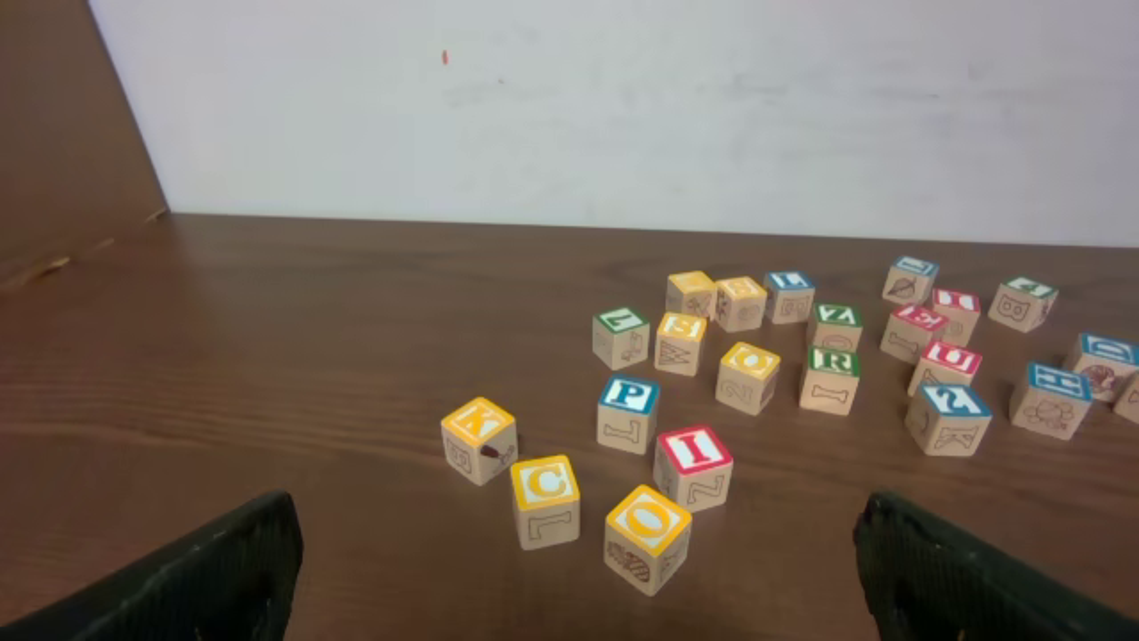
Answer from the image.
For a two-finger grasp, how wide is the block @ (646, 522)?
0.039 metres.

